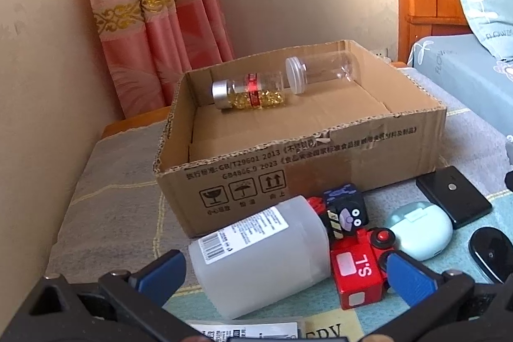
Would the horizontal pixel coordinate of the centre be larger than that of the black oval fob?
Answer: No
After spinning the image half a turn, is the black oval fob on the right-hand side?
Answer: No
